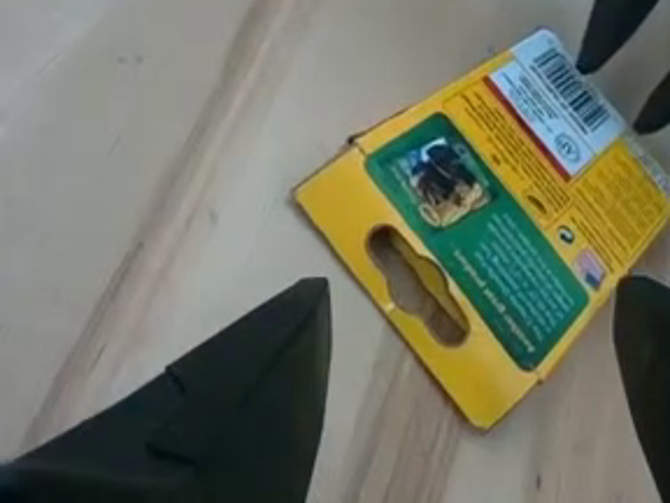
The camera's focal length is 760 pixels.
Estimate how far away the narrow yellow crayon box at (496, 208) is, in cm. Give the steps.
Physical size ≈ 6.9 cm
Edge pixels: (414, 105), (587, 322)
Size in pixels = √((587 − 414)² + (322 − 105)²) = 278 px
Depth = focal length × physical size ÷ size in pixels = 760 × 6.9 ÷ 278 = 18.9 cm
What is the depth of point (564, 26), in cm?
26.6
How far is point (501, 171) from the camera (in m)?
0.20
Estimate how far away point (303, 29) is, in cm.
19.7
